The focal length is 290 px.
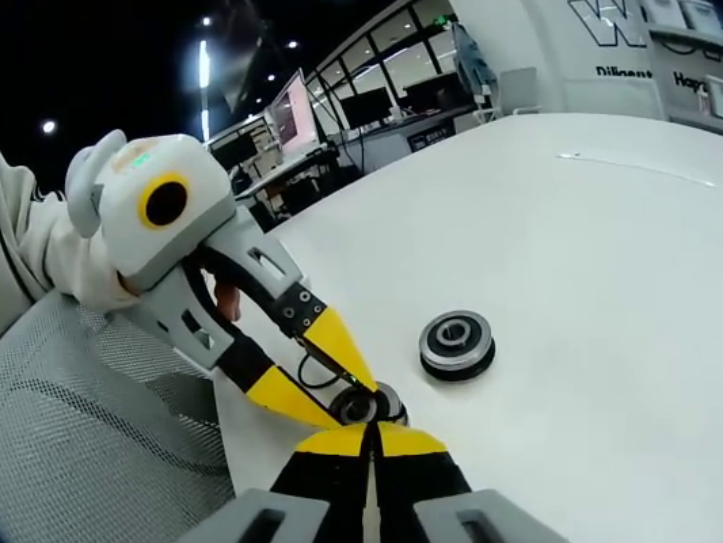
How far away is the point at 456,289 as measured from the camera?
0.211 metres

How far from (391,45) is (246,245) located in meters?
4.502

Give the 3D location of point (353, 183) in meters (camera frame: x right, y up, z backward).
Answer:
(-0.020, 0.217, -0.688)

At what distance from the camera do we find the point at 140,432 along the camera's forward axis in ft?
0.473

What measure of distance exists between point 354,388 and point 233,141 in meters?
3.952

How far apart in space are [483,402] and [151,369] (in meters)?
0.290

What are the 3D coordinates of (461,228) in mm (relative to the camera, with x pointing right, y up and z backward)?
(105, 46, -286)

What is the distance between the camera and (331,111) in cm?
472.9

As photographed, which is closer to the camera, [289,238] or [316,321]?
[316,321]

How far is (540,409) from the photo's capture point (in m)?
0.107

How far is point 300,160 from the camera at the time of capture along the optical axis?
704 mm

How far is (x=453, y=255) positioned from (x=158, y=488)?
0.307 meters

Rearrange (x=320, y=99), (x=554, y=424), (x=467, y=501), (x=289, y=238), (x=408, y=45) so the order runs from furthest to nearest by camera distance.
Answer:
(x=320, y=99), (x=408, y=45), (x=289, y=238), (x=554, y=424), (x=467, y=501)

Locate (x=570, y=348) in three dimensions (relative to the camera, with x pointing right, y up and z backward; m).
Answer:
(0.116, -0.041, -0.125)

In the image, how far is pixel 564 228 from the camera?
21.3 centimetres

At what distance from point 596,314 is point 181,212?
23.1 cm

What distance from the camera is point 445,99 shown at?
2171mm

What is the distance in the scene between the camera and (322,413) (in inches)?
4.91

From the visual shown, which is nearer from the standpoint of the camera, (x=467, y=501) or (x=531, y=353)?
(x=467, y=501)

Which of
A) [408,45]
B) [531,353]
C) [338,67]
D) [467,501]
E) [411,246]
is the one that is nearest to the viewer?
[467,501]

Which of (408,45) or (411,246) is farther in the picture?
(408,45)

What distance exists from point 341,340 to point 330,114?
5392 mm

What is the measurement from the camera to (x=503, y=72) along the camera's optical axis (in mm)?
1710
